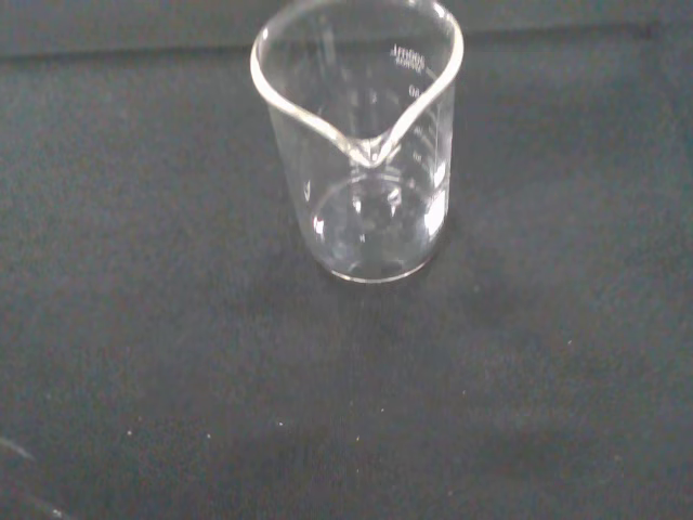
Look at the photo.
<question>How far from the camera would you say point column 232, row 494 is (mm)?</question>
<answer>Point column 232, row 494 lies at roughly 236 millimeters from the camera.</answer>
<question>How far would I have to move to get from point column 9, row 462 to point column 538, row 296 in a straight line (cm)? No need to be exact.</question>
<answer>The actual distance between point column 9, row 462 and point column 538, row 296 is close to 21 centimeters.</answer>
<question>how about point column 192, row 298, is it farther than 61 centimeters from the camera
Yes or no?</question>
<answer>No.</answer>
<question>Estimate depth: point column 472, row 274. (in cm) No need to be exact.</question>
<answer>The z-distance from the camera to point column 472, row 274 is 28 centimeters.</answer>
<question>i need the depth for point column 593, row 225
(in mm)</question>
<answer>From where the picture was taken, point column 593, row 225 is about 287 millimeters away.</answer>
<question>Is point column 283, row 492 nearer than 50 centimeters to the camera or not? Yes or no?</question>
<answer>Yes.</answer>
